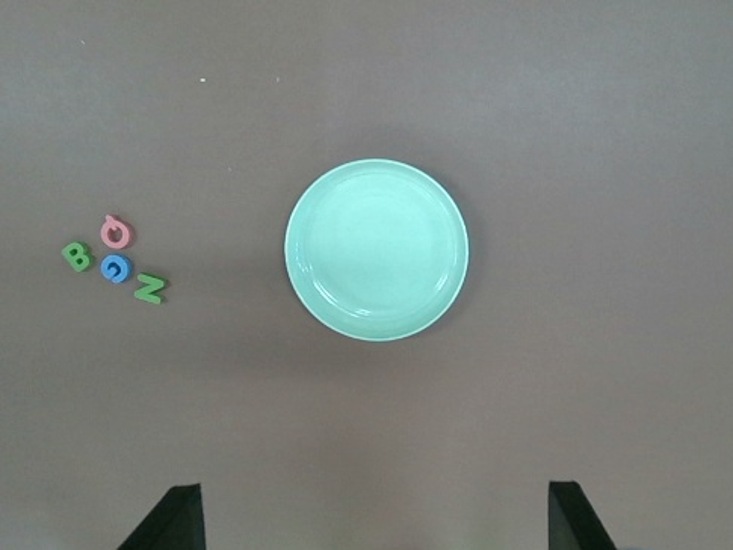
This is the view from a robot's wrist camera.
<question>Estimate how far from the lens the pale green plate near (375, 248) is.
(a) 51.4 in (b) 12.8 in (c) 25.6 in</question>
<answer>c</answer>
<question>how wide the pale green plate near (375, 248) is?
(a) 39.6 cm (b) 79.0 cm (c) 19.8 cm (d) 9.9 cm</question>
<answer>c</answer>
